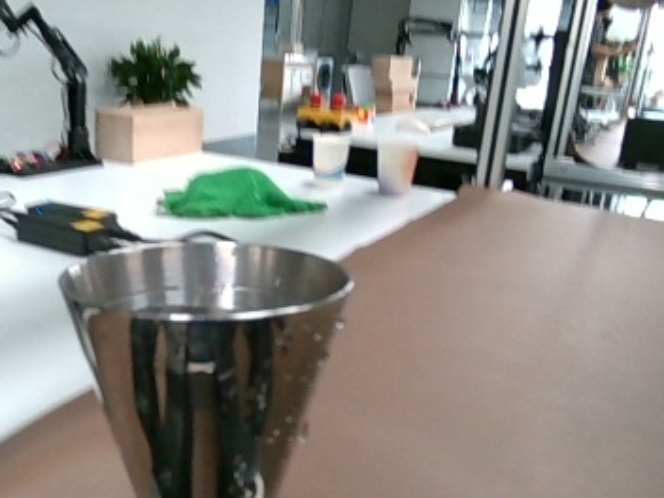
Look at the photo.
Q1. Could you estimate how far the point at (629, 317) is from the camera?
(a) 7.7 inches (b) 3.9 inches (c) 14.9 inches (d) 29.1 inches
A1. d

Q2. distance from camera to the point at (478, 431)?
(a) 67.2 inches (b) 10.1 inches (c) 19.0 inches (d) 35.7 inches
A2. c

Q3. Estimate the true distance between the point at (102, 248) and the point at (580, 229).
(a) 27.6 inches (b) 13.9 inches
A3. a

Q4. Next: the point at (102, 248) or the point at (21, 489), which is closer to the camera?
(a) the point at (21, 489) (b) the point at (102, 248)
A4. a

